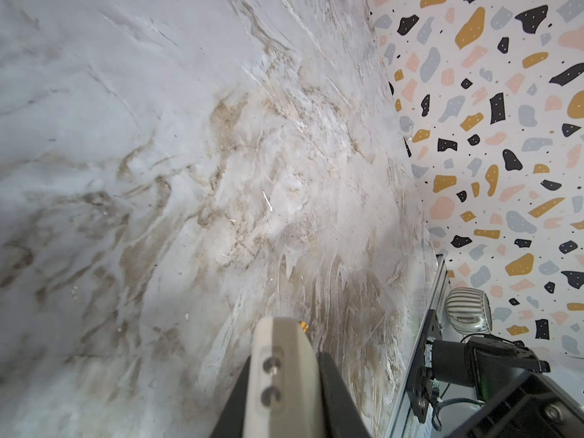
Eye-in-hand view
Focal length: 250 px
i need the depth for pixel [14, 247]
Approximately 10.4 centimeters.
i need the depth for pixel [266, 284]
Approximately 20.6 centimeters.
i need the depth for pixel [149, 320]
Approximately 13.7 centimeters.
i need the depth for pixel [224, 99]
Approximately 20.8 centimeters.
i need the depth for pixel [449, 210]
Approximately 64.2 centimeters.
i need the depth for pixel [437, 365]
Approximately 41.1 centimeters.
